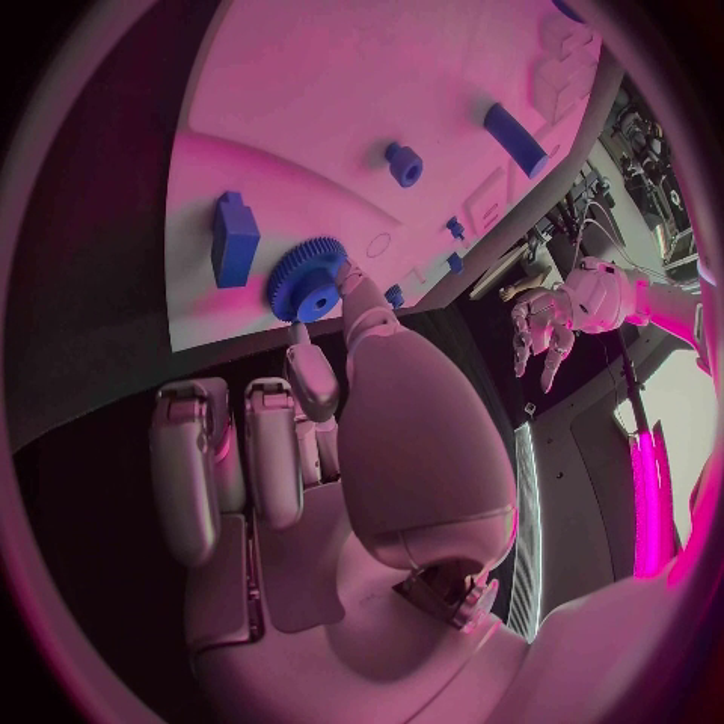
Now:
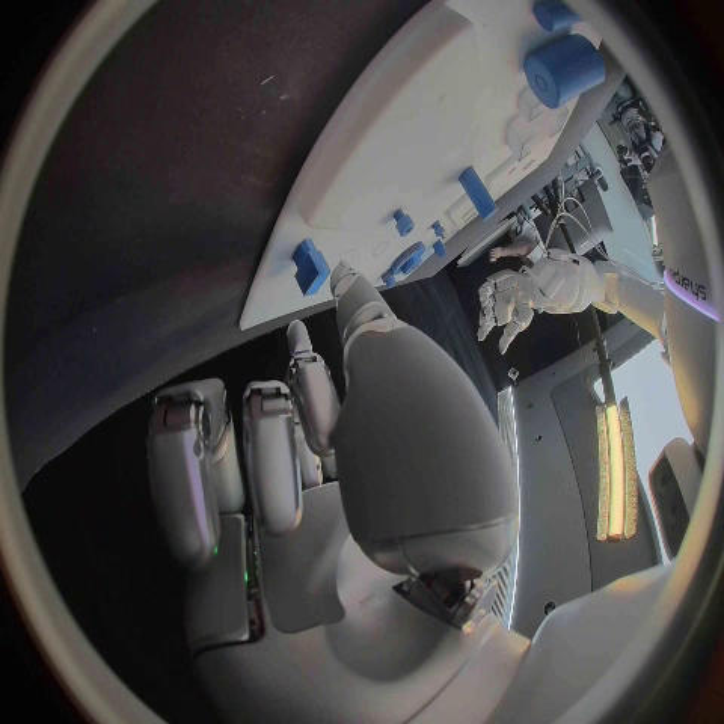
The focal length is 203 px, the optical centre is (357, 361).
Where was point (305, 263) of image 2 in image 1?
[219, 227]
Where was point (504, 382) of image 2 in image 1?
[520, 417]
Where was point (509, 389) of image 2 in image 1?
[526, 426]
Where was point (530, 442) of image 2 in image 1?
[550, 480]
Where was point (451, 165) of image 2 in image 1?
[473, 80]
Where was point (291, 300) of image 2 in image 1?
[245, 315]
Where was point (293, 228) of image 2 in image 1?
[199, 168]
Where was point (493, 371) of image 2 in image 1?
[510, 407]
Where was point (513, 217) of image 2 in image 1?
[524, 244]
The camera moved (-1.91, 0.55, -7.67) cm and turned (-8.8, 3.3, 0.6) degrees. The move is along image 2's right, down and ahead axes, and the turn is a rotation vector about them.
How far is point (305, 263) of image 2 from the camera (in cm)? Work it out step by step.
Match in image 1: (219, 227)
Lens distortion: too large to triangulate
Depth by eye ≈ 12.4 cm
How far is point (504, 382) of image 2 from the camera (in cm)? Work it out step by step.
Match in image 1: (520, 417)
Lens distortion: too large to triangulate
Depth by eye ≈ 234.6 cm
